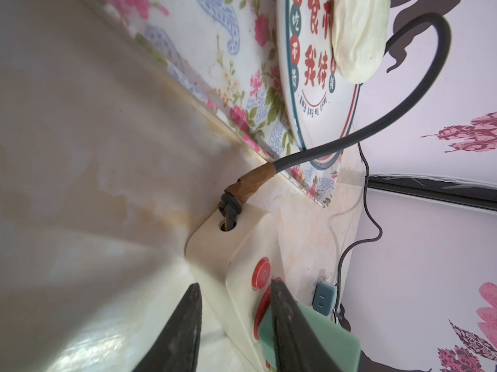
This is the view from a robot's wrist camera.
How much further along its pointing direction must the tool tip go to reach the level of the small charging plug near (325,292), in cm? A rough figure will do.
17 centimetres

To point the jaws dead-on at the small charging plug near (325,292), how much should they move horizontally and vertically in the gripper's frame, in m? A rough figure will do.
0.15 metres right, 0.22 metres down

